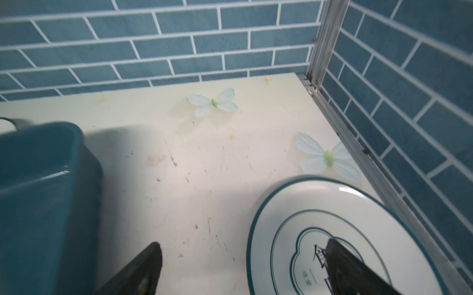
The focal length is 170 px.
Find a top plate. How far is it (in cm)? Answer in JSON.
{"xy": [314, 209], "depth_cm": 21.5}
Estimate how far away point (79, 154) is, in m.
0.18
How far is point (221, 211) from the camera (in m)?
0.21
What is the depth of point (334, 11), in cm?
35.9
